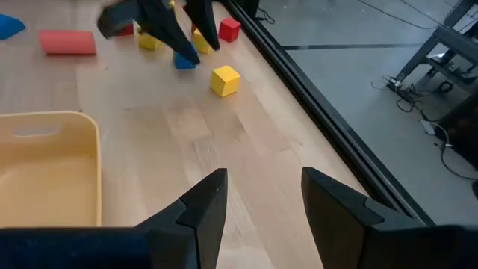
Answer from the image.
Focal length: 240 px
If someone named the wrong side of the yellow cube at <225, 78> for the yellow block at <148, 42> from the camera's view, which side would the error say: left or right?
right
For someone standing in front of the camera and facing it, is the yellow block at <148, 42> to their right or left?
right
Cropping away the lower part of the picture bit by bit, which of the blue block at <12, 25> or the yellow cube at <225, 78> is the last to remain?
the blue block
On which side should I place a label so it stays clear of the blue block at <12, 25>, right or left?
right
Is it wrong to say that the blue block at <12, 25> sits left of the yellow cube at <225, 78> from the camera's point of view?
no
